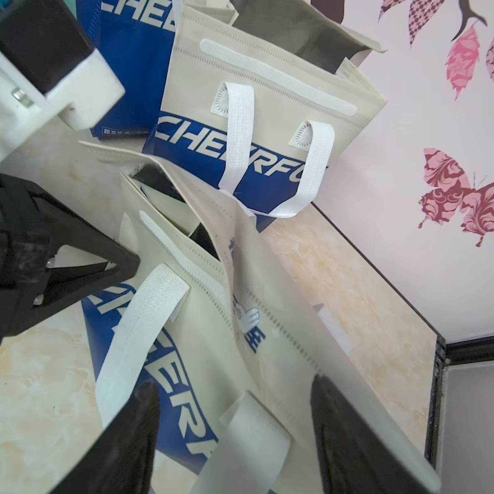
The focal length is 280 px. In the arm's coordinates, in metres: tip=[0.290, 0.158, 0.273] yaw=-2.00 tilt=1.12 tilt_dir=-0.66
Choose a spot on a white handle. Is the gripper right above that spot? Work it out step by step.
White handle: at (254, 432)
Going straight down, the gripper lands at: (127, 427)
Offset right in the image ≈ 0.024 m
Offset up in the image ≈ -0.009 m
Image right, in the arm's axes = (cos(yaw), sin(yaw)) = (cos(-2.00), sin(-2.00)) = (-0.416, -0.909)
Image up, in the arm's axes = (-sin(yaw), cos(yaw)) = (0.909, -0.416)
Move = offset right × image right + offset up × image up = 0.024 × (-0.416, -0.909) + (-0.009) × (0.909, -0.416) = (-0.018, -0.018) m
Goal = tip + move = (0.290, 0.158) + (-0.018, -0.018) = (0.272, 0.140) m
Distance to move = √((-0.018)² + (-0.018)²) = 0.025 m
Lined up (within 0.02 m)? 0.025 ≥ 0.02, so no
